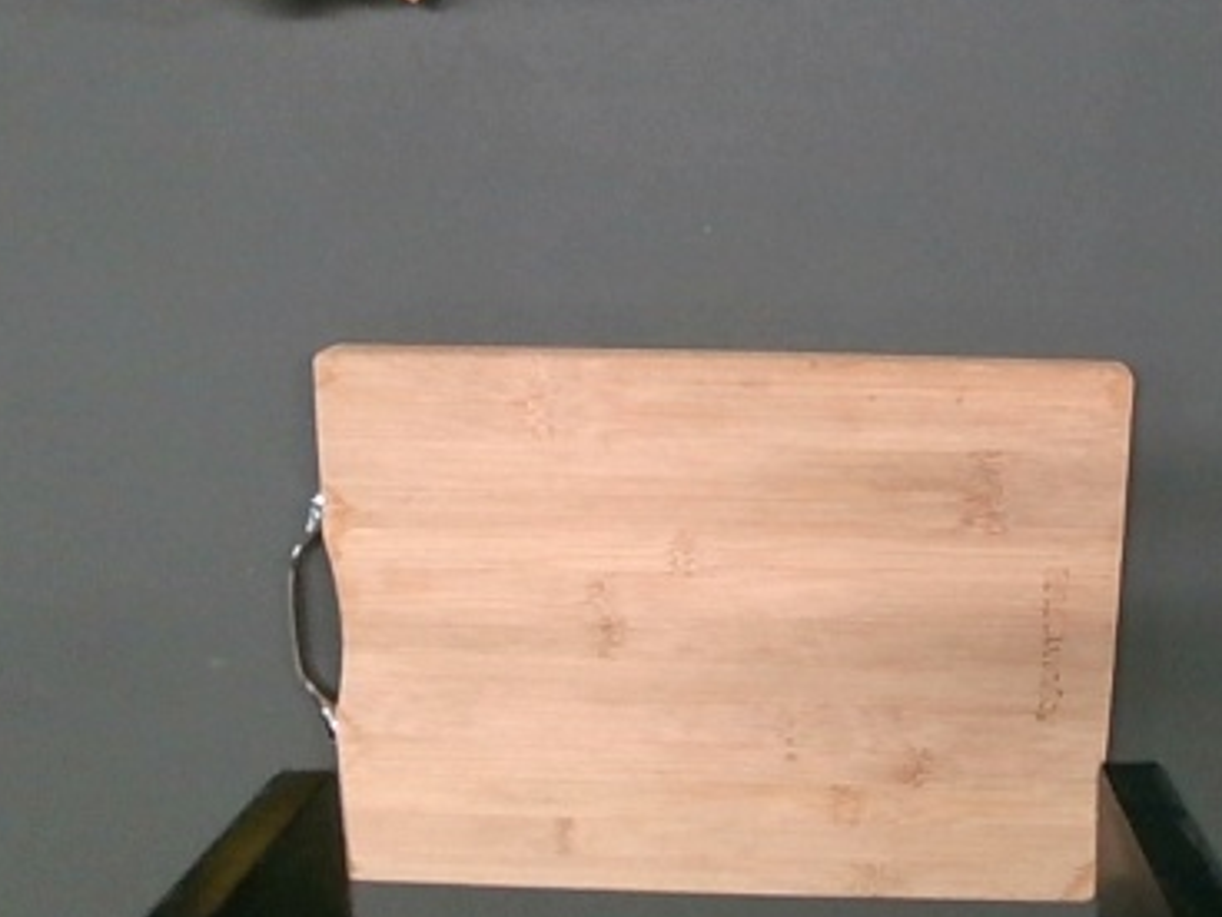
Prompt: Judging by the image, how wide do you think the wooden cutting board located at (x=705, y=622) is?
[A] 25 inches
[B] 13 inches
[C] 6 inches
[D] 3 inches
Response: B

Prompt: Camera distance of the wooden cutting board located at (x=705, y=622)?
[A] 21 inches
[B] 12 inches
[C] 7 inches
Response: A

